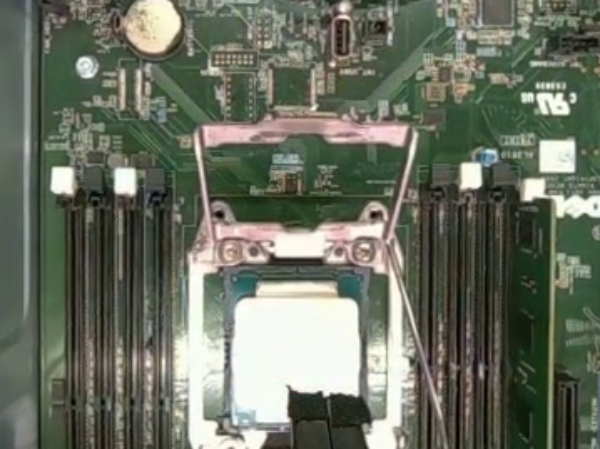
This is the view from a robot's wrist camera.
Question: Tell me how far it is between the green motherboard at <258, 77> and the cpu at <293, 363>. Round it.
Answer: roughly 4 inches

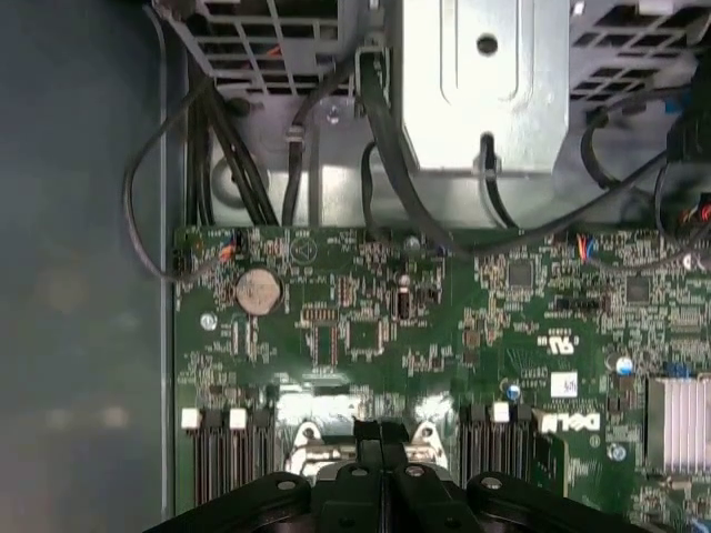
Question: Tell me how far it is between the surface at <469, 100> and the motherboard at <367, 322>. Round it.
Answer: roughly 5 inches

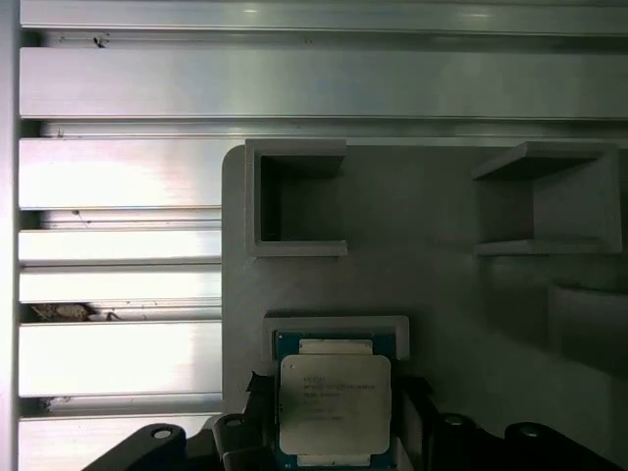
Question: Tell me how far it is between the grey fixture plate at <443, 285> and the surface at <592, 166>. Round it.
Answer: roughly 3 inches

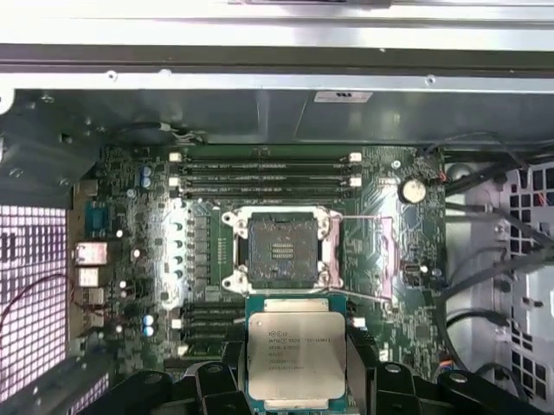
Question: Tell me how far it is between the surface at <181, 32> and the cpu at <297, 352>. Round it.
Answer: roughly 12 inches

